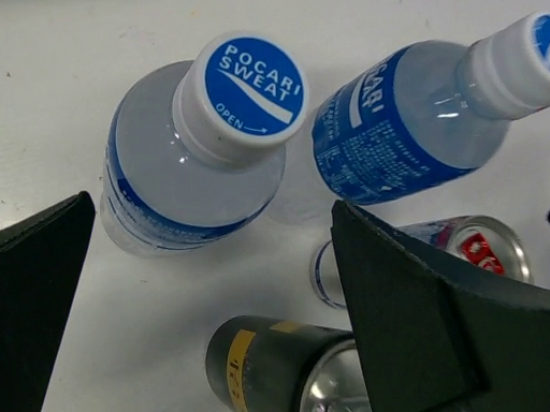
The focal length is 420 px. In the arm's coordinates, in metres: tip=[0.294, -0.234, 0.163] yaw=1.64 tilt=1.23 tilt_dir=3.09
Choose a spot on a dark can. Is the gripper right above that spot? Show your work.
Dark can: at (283, 364)
Going straight down, the gripper lands at: (210, 207)
Offset right in the image ~ 0.039 m
Offset up in the image ~ -0.055 m
Image right, in the arm's axes = (cos(yaw), sin(yaw)) = (cos(1.64), sin(1.64)) = (-0.069, 0.998)
Image up, in the arm's axes = (-sin(yaw), cos(yaw)) = (-0.998, -0.069)
Move = offset right * image right + offset up * image up = 0.039 * (-0.069, 0.998) + (-0.055) * (-0.998, -0.069) = (0.052, 0.043) m
Target = tip + move = (0.294, -0.234) + (0.052, 0.043) = (0.346, -0.191) m
Length of the move = sqrt(0.052**2 + 0.043**2) = 0.067 m
Lined up (within 0.02 m)? 0.067 >= 0.02, so no
